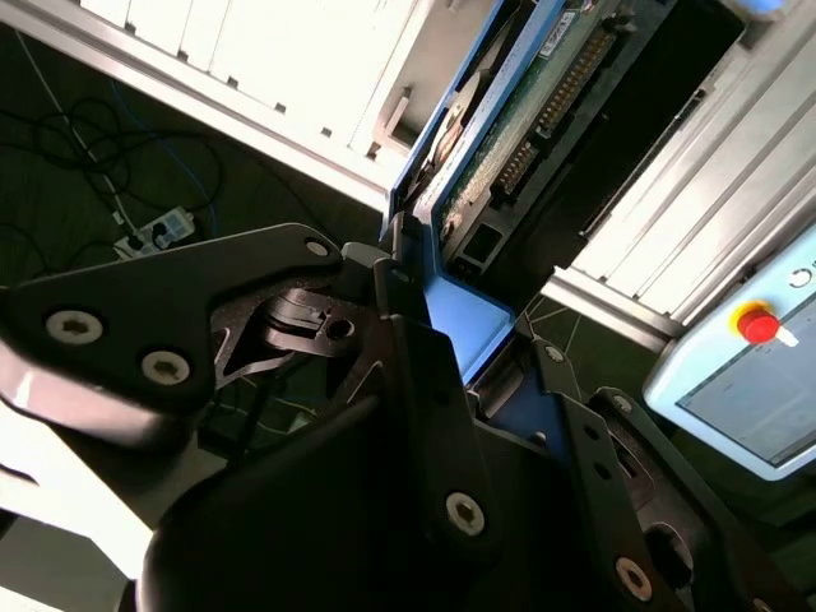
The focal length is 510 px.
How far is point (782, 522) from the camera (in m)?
1.909
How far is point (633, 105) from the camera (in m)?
0.108
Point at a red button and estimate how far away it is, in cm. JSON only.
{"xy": [757, 325], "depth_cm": 42.7}
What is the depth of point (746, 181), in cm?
42.0
